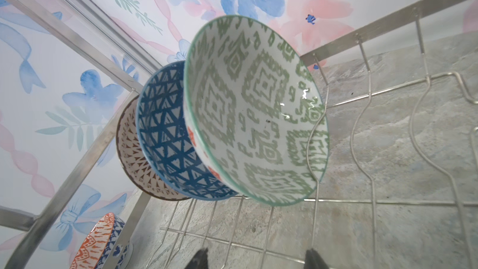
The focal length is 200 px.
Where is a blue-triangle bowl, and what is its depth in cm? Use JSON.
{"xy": [167, 141], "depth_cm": 14.8}
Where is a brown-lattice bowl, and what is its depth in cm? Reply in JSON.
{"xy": [130, 156], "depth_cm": 18.0}
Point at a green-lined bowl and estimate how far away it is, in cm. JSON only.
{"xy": [254, 113], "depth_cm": 14.5}
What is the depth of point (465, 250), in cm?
11.7
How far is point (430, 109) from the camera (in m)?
0.169
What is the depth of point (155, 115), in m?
0.146
